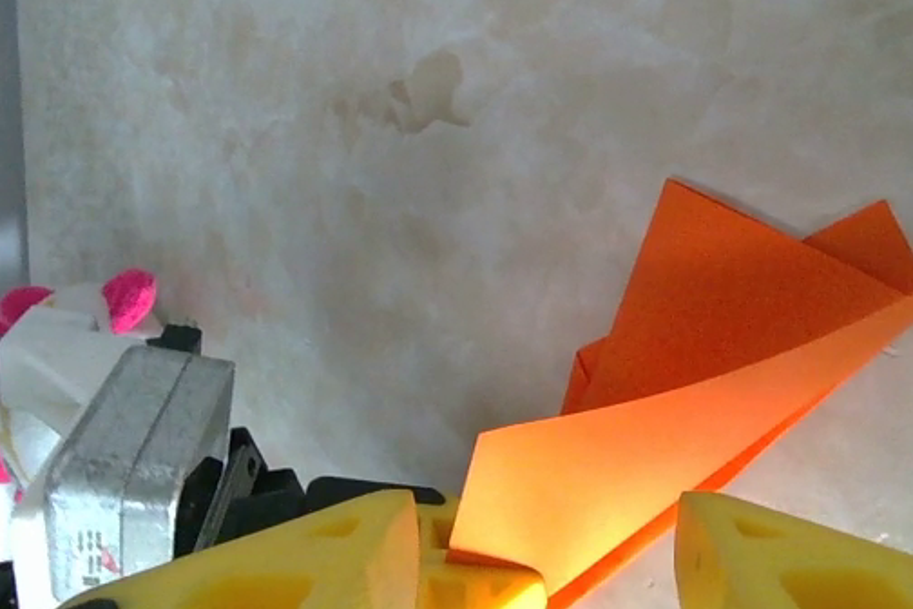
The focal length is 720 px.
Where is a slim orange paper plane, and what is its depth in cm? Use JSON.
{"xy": [743, 318], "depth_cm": 17.8}
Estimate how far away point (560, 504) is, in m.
0.17
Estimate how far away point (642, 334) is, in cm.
19.8
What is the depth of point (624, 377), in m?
0.20
